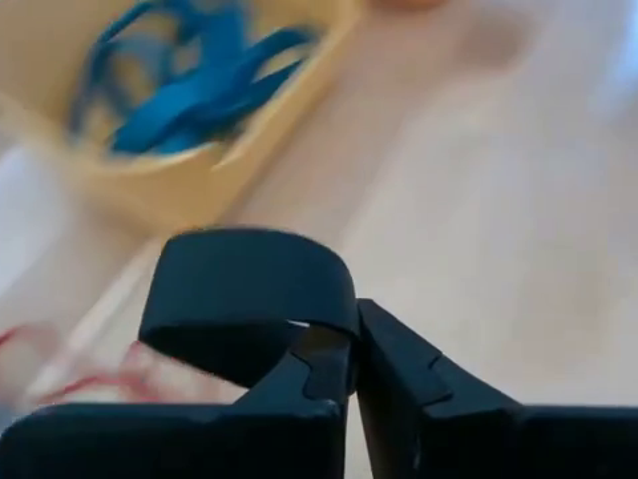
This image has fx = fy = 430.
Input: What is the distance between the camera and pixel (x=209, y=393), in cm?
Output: Roughly 19.6cm from the viewpoint.
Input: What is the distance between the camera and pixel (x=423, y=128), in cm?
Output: Roughly 27.8cm from the viewpoint.
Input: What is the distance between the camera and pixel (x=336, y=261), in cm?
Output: Roughly 10.7cm from the viewpoint.
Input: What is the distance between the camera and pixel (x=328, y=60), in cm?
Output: Roughly 25.9cm from the viewpoint.
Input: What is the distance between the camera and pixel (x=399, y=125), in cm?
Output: Roughly 27.9cm from the viewpoint.
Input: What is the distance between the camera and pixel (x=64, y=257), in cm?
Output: Roughly 22.6cm from the viewpoint.
